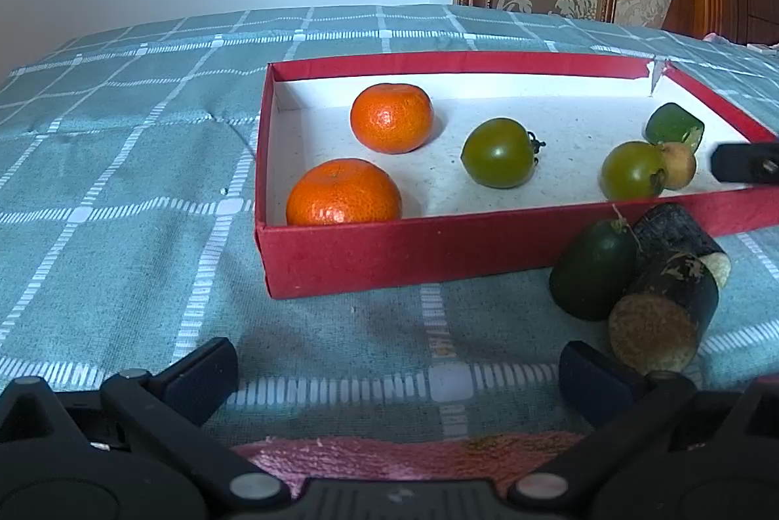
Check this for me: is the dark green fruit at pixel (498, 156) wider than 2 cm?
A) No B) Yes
B
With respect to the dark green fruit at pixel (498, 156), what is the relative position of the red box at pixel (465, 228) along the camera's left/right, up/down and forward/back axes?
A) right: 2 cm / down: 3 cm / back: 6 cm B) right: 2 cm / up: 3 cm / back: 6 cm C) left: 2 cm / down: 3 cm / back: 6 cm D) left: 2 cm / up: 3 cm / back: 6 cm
C
